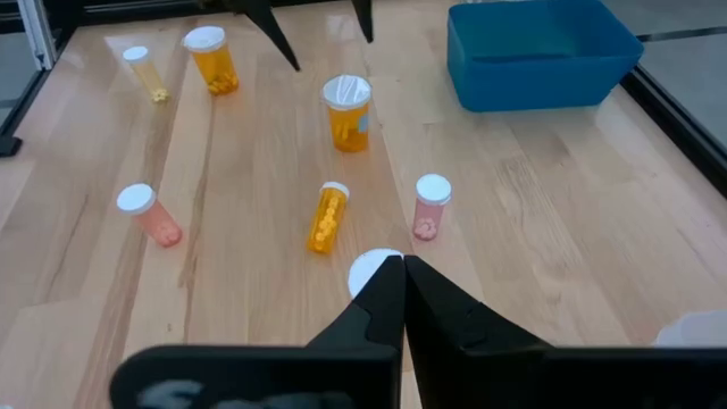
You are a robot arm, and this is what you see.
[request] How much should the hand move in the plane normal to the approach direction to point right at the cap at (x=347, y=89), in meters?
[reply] The in-plane displacement from the gripper axis to the cap at (x=347, y=89) amounts to 0.028 m left and 0.038 m up.
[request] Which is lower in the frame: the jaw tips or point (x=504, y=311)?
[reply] In the frame, point (x=504, y=311) appears lower than the jaw tips.
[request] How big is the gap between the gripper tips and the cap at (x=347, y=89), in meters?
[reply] About 0.271 m.
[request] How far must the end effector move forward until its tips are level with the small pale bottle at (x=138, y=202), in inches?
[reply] About 6.6 in, forward only.
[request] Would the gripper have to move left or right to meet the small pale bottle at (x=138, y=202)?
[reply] From what I can see, left.
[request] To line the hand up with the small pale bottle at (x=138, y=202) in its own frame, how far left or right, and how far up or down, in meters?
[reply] Move the gripper 0.185 m left and 0.040 m down.
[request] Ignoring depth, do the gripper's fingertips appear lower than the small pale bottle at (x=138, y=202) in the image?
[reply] Yes.
